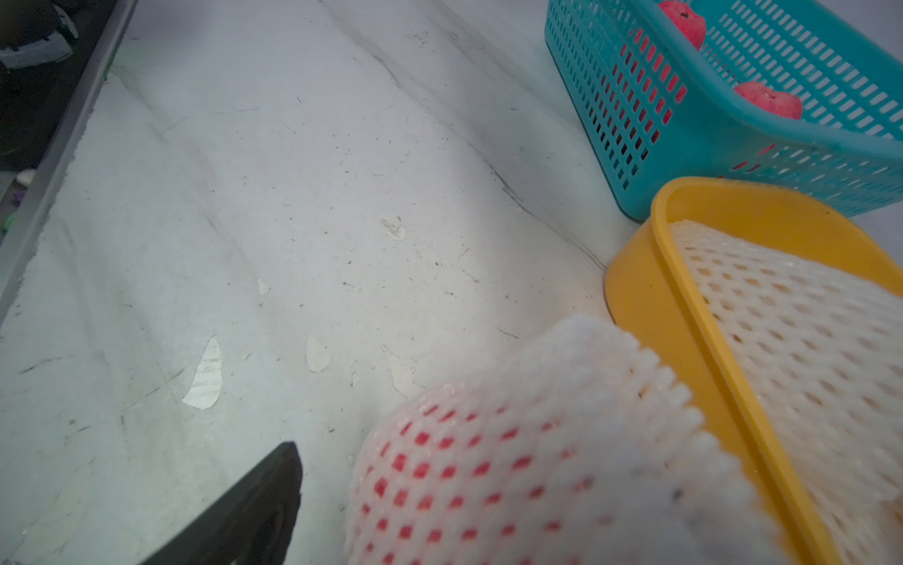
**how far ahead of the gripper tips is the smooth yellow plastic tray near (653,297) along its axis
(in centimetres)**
7.9

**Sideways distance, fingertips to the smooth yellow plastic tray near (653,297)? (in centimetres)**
right 10.5

